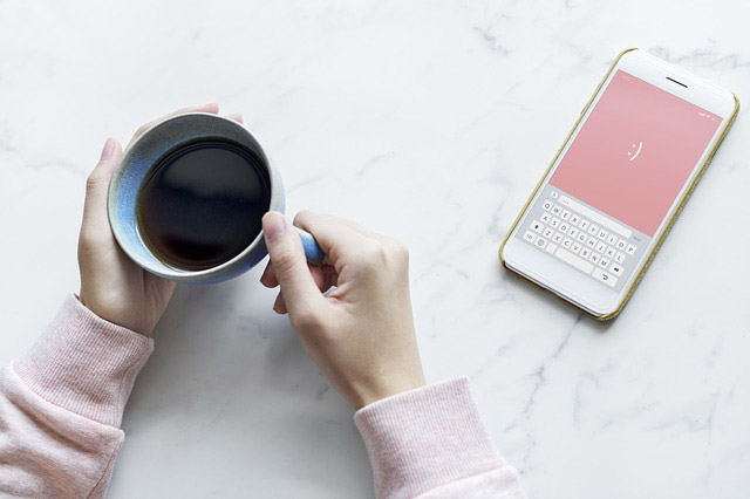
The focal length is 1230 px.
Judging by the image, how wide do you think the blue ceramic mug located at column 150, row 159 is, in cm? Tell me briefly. 8.4 cm, roughly.
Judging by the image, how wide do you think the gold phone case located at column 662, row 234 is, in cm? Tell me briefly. 7.1 cm, roughly.
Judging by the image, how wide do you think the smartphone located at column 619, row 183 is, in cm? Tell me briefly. 7.1 cm, roughly.
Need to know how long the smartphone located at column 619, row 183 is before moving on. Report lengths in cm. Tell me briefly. It's 13.8 cm long.
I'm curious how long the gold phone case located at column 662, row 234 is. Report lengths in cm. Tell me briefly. Roughly 14.2 cm.
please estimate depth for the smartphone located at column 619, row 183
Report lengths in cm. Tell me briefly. It's 66.2 cm away.
